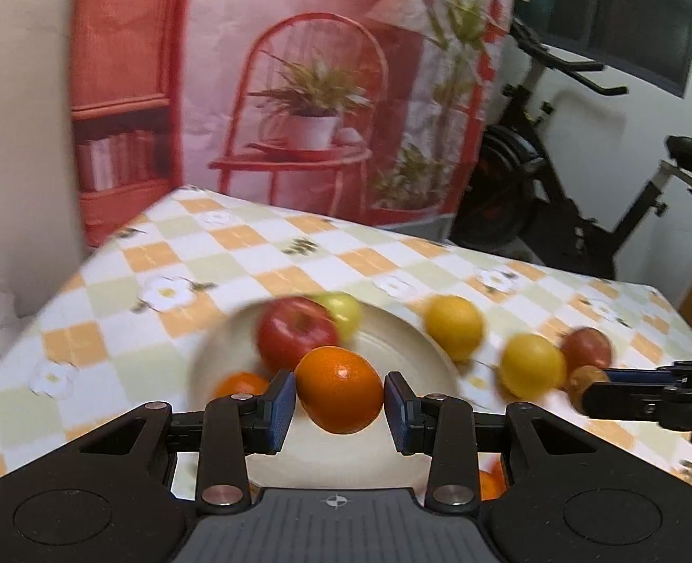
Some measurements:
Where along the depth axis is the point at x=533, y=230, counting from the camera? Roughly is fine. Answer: 53 inches.
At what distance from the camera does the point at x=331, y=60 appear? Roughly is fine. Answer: 32 inches.
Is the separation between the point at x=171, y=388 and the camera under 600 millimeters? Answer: Yep.
